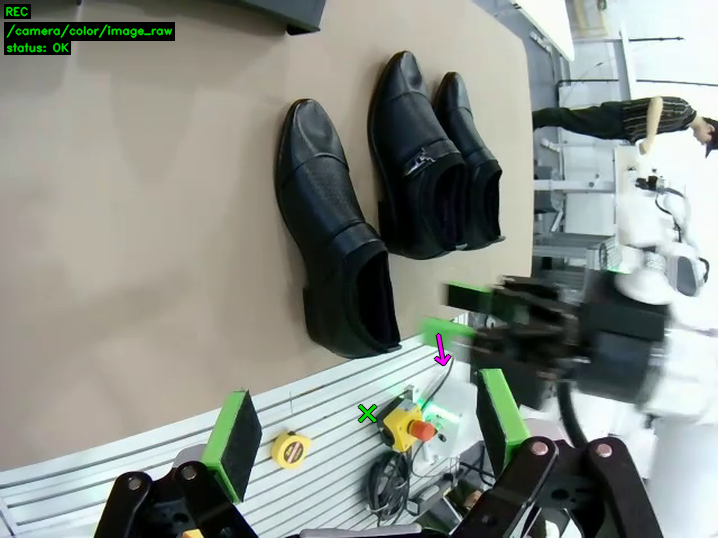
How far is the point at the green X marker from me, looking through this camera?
75.8 cm

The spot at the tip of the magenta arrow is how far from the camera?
92.5 cm

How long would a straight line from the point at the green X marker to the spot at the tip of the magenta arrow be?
25.3 cm

